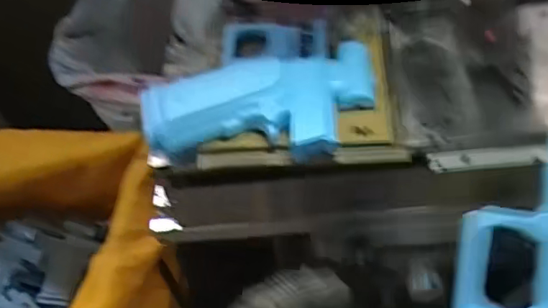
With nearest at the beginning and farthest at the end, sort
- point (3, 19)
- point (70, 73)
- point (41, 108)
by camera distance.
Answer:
1. point (70, 73)
2. point (3, 19)
3. point (41, 108)

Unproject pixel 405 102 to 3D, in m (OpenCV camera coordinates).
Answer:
(0.078, -0.030, 0.318)

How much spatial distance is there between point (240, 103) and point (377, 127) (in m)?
0.076

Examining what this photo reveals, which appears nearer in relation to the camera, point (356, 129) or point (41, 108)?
point (356, 129)

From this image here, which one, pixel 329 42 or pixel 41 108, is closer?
pixel 329 42

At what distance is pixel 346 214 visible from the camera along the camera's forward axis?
0.367 m

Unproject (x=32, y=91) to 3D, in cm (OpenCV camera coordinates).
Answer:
(-59.9, -15.4, 133.1)

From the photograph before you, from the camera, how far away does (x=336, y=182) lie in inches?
14.23

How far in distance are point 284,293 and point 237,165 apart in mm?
78

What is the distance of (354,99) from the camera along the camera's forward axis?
0.297 meters

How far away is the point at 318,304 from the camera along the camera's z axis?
0.257 m

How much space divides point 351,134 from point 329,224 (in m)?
0.098

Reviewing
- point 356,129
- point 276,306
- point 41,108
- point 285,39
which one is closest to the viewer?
point 276,306

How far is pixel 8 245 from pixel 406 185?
54.9 centimetres

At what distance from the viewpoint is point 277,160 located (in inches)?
11.46

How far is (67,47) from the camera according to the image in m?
0.693

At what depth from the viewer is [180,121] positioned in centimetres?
29.2

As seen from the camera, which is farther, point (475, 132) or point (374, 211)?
point (374, 211)

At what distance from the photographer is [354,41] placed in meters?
0.331

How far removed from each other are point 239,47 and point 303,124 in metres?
0.085

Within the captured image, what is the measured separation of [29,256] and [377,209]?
513 millimetres

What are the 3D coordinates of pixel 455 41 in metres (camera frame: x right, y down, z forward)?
(0.117, -0.072, 0.345)

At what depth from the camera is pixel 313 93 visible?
0.972ft
